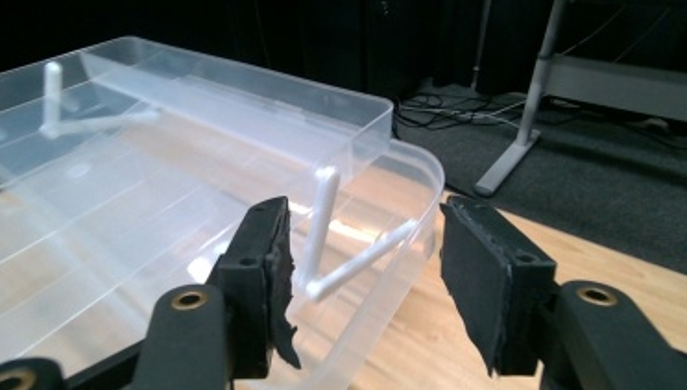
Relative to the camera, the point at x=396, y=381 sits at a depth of 11.8 inches.
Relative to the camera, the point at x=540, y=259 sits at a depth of 2.8 inches.
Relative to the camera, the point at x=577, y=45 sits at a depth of 61.5 inches.
